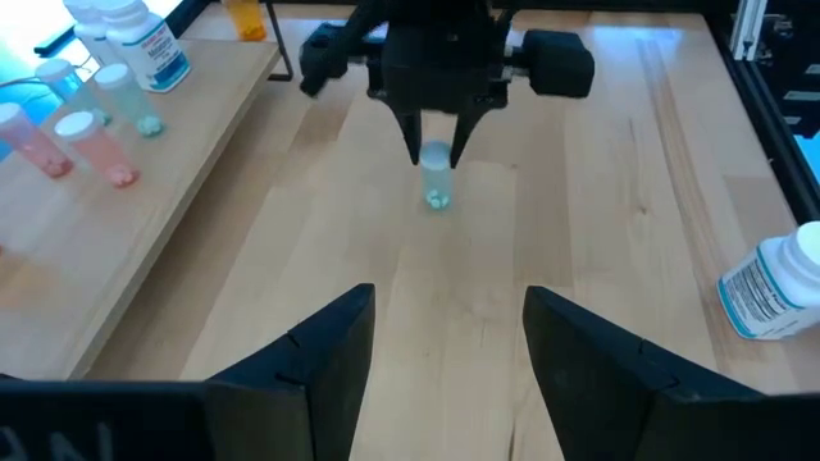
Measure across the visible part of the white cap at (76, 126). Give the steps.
Real size ~ 2.7 cm
Edges: (64, 139), (90, 113)
Size in pixels = sqrt((90 - 64)**2 + (139 - 113)**2) = 37 px
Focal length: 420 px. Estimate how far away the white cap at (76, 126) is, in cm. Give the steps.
Depth = focal length * real size / size in pixels = 420 * 2.7 / 37 = 30.6 cm
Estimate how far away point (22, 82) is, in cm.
204.4
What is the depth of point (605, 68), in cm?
48.8
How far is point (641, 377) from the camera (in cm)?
5.9
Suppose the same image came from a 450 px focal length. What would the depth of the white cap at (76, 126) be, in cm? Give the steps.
Depth = focal length * real size / size in pixels = 450 * 2.7 / 37 = 32.8 cm
